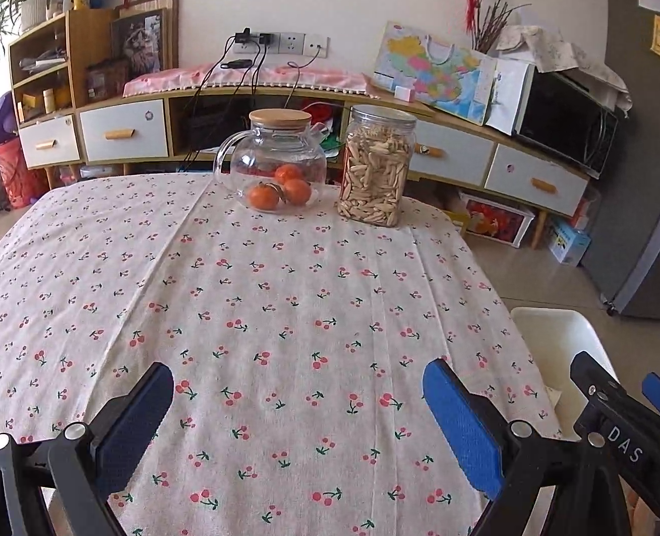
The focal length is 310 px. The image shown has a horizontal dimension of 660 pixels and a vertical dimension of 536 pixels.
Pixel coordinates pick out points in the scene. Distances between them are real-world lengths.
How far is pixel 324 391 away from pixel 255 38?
1121 millimetres

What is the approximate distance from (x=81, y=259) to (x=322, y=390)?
1.052 feet

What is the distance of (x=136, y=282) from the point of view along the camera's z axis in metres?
0.278

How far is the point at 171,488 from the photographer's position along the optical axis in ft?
0.475

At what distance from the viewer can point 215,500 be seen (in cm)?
14.7

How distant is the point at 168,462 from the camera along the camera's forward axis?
15.9 centimetres

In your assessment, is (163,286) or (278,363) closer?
(278,363)

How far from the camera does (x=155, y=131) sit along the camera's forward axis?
813 millimetres

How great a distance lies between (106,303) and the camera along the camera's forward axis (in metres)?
0.250

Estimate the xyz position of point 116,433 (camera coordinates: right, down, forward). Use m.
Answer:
(-0.056, 0.045, 0.060)

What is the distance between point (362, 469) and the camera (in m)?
0.181

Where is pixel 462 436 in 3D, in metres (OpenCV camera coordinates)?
(0.043, 0.052, 0.081)

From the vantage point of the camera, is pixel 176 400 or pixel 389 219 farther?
pixel 389 219

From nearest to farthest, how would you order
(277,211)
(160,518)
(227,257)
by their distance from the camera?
1. (160,518)
2. (227,257)
3. (277,211)

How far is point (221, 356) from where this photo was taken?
23.7cm

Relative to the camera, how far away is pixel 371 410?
219 mm

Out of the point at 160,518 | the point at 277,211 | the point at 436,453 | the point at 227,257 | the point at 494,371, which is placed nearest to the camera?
the point at 160,518

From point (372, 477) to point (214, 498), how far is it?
0.107 m

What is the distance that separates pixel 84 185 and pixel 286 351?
20.36 inches

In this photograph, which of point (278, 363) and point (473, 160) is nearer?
point (278, 363)

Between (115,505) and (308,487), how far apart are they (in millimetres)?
135

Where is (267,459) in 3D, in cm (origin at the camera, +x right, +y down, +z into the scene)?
(-4.0, 12.9, 17.9)
